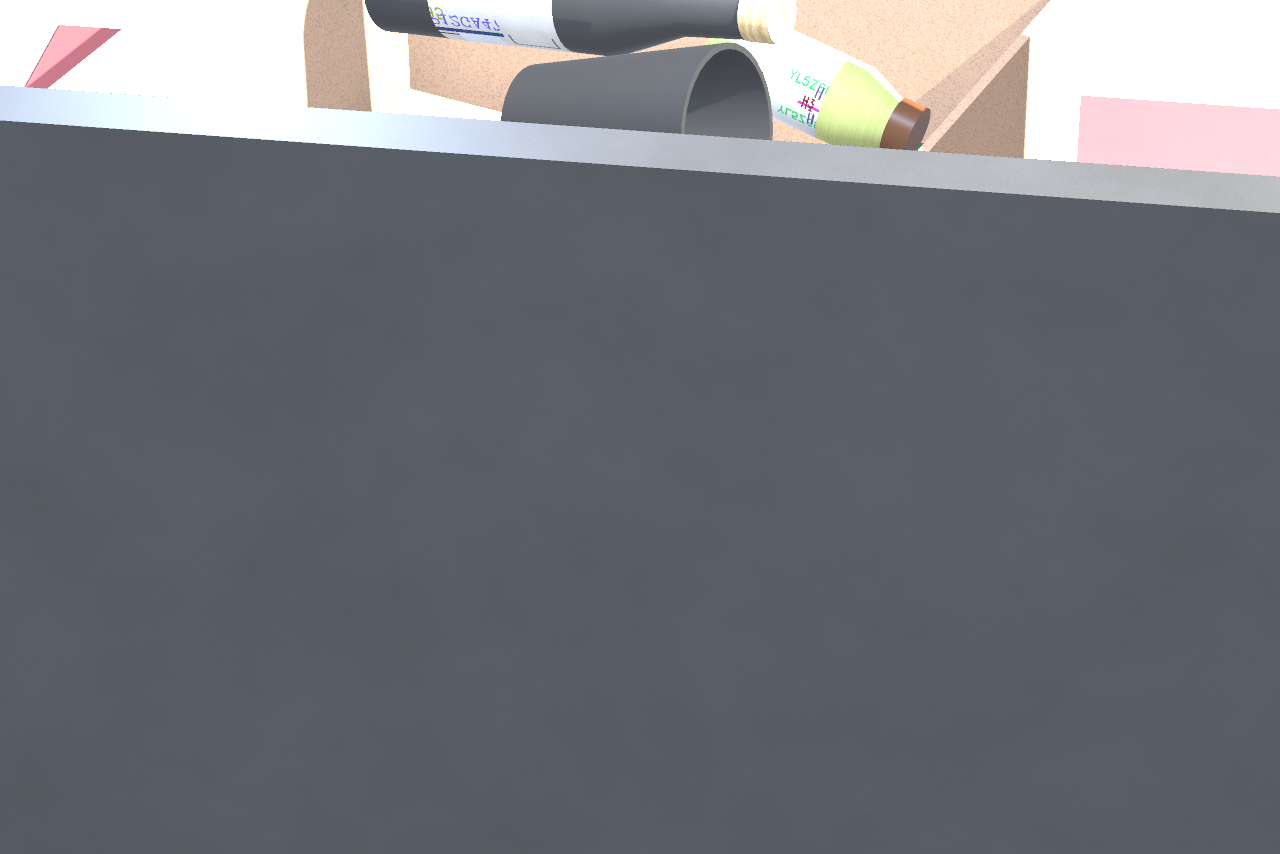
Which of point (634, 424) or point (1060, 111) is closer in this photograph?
point (634, 424)

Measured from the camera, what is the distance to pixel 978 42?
207.9cm

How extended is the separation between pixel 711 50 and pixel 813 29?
226 mm

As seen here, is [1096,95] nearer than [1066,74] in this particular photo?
No

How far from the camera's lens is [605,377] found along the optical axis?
122.1 centimetres

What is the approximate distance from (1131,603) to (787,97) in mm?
838

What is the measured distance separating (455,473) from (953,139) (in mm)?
713

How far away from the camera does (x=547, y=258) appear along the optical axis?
1200 millimetres

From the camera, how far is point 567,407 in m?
1.229

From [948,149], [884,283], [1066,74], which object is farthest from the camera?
[1066,74]

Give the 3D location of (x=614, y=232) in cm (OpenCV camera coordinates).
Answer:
(-0.7, -5.7, 119.1)

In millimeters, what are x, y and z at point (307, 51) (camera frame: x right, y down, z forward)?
(-176, -199, 2156)

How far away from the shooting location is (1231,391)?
119.0 centimetres

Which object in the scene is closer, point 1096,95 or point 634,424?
point 634,424

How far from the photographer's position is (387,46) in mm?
2237

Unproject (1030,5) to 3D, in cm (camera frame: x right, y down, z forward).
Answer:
(19.7, -21.2, 205.3)

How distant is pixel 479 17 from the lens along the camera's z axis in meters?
2.080

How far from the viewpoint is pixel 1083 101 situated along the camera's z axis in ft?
7.421

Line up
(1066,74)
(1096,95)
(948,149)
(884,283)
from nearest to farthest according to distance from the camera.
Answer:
(884,283) → (948,149) → (1066,74) → (1096,95)

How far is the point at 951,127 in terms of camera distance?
191.0 centimetres

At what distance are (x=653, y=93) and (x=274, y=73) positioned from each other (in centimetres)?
30.2

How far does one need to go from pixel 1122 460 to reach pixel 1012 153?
80.4 centimetres

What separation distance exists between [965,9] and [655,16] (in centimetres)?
16.2
